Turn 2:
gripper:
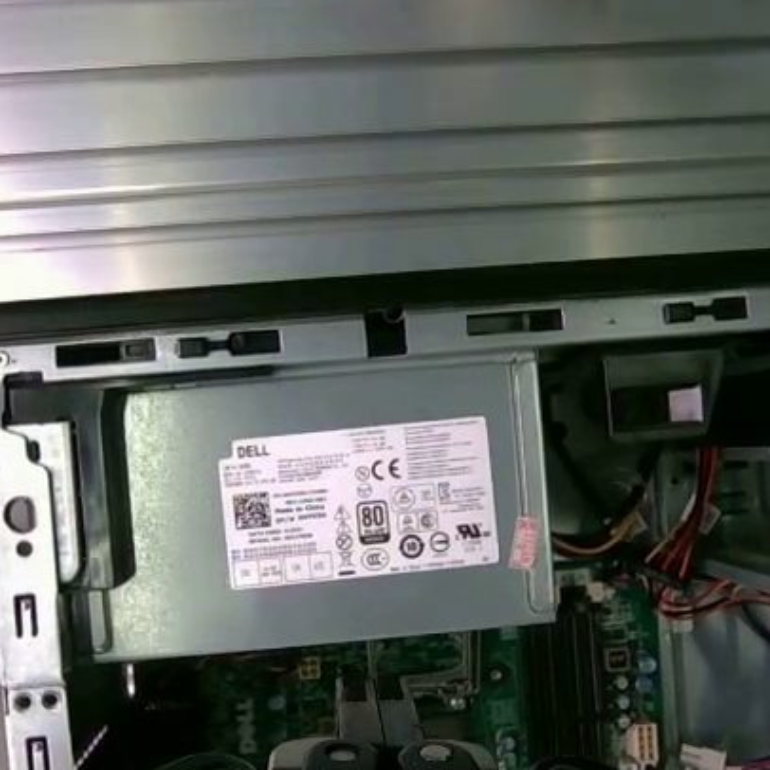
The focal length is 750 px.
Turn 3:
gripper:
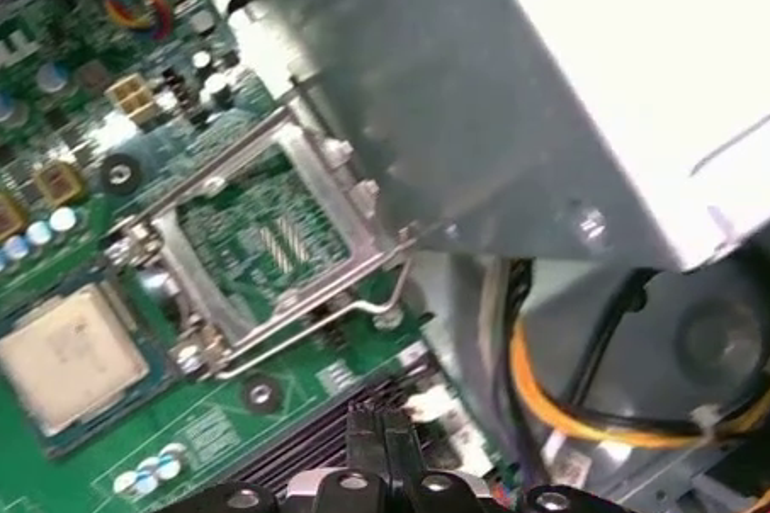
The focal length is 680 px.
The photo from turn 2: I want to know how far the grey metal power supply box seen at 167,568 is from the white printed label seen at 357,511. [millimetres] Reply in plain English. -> It comes to 56 mm.
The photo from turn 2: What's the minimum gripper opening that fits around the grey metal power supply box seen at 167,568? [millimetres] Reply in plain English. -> 75 mm wide.
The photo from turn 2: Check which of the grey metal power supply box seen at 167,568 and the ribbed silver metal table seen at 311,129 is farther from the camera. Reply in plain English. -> The ribbed silver metal table lies farther out.
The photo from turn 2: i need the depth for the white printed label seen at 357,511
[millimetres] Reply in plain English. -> Depth: 216 mm.
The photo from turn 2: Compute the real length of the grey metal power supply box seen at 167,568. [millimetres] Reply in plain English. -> Roughly 119 mm.
